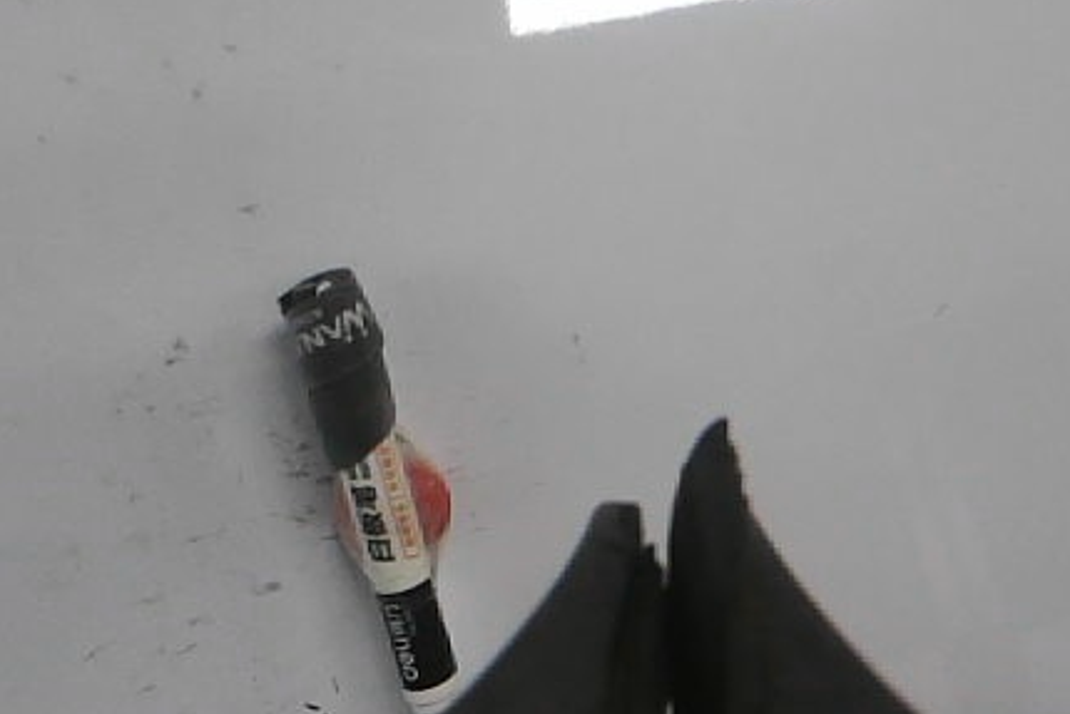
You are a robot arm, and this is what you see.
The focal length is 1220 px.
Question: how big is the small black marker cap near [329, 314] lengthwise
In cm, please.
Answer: about 4.5 cm

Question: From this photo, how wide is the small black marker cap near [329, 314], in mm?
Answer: about 18 mm

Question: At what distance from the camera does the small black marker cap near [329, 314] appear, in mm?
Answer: about 293 mm

